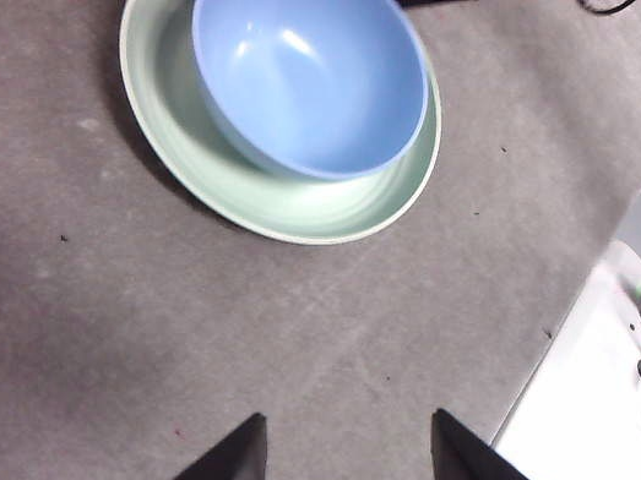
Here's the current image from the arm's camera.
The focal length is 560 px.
The left/right displacement of the bowl at (x=313, y=85) relative to the tool tip is 1.1 inches to the left.
Depth-wise, along the approach, the plate at (x=286, y=208) lies in front of the fingers by 9.2 inches.
In the left-right direction, the plate at (x=286, y=208) is displaced from the claw by 1.6 inches to the left.
The up/down offset of the bowl at (x=313, y=85) from the tool axis, in the gripper's frame, is 2.8 inches up.
The approach-axis offset between the TCP and the bowl at (x=313, y=85) is 12.1 inches.
